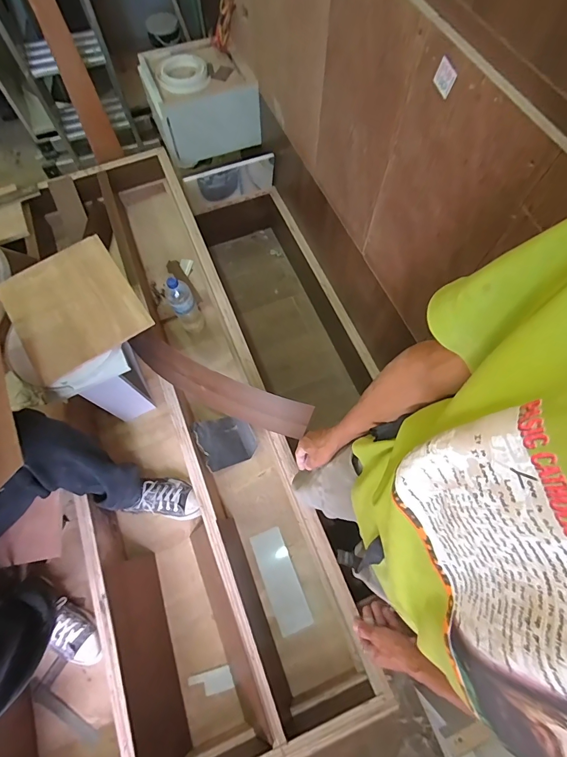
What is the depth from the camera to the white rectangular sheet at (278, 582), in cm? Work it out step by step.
Opposite edges: (262, 532), (300, 632)
Real size parallel to the image plane ≈ 29.9 cm
Size in pixels = √((300 − 262)² + (632 − 532)²) = 107 px
Focal length ≈ 370 px
Distance = focal length × real size / size in pixels = 370 × 29.9 / 107 = 103.4 cm
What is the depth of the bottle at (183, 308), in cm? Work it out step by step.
Opposite edges: (170, 276), (198, 332)
Real size parallel to the image plane ≈ 20.3 cm
Size in pixels = √((198 − 170)² + (332 − 276)²) = 63 px
Distance = focal length × real size / size in pixels = 370 × 20.3 / 63 = 119.2 cm
